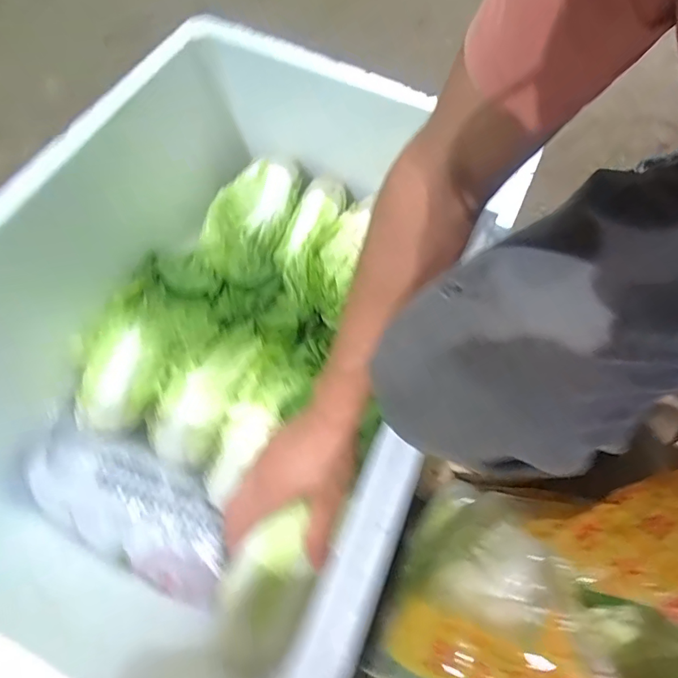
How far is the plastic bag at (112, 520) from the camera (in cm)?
49.4
